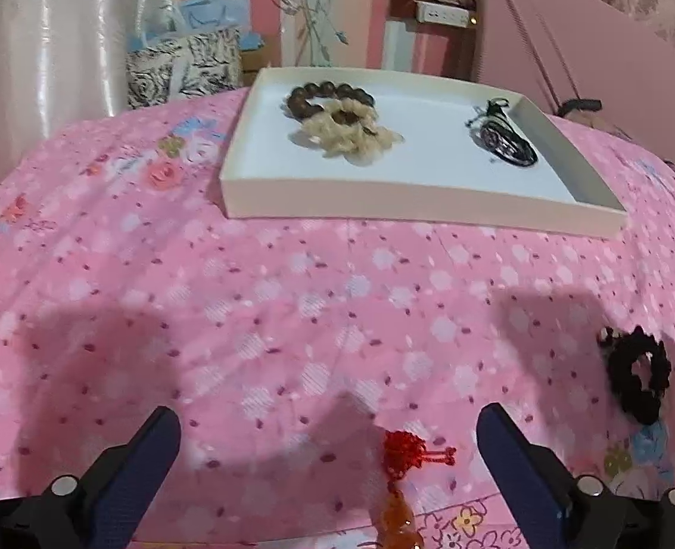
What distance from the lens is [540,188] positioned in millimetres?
307

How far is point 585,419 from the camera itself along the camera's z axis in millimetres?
160

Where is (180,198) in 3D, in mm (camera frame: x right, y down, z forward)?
(-115, -58, 252)

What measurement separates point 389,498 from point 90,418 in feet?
0.49

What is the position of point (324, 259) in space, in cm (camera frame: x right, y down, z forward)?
(-0.8, -1.0, 22.8)

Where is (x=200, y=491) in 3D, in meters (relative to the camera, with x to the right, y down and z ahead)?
(-0.059, 0.093, 0.132)

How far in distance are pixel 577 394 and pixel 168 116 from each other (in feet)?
1.45

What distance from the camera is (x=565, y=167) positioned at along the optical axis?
326mm

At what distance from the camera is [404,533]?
125mm

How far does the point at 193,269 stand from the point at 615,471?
10.88 inches

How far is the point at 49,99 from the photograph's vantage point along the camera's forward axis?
35.2 centimetres

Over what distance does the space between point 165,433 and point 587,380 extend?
21.9cm

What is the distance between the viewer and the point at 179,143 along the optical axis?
0.29 metres

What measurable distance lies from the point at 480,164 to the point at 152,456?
0.34 meters

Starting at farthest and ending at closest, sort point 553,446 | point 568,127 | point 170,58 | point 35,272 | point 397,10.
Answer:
point 397,10
point 170,58
point 568,127
point 35,272
point 553,446

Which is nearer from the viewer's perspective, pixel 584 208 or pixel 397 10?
pixel 584 208

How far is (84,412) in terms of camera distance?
0.473 feet

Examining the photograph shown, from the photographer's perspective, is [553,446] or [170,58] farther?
[170,58]

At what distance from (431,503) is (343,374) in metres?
0.08

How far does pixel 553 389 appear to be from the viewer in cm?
17.3

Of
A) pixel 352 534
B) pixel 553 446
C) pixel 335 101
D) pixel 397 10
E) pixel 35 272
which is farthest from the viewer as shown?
pixel 397 10

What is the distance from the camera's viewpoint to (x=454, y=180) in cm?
29.4
